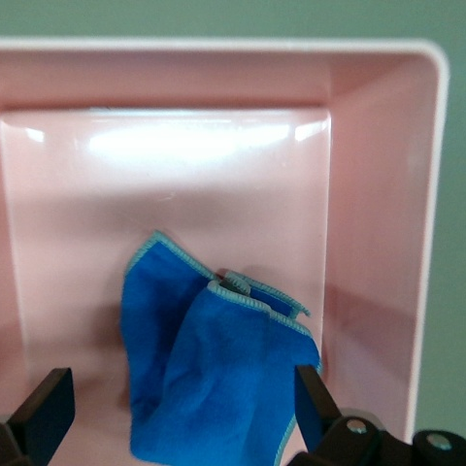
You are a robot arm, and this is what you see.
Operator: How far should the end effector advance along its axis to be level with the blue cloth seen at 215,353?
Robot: 66 mm
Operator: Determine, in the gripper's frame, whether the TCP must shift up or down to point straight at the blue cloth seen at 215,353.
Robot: down
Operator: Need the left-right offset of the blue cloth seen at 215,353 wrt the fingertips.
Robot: right 14 mm
